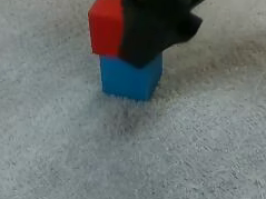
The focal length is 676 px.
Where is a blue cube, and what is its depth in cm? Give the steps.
Location: (130, 78)
Opposite edges: (101, 80), (159, 78)
Size in pixels = √((159 - 101)² + (80 - 78)²) = 58 px
Physical size ≈ 4.6 cm
Depth = focal length · physical size / size in pixels = 676 · 4.6 / 58 = 53.6 cm
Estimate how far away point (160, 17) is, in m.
0.44
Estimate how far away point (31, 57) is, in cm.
57.9
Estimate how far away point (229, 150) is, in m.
0.51
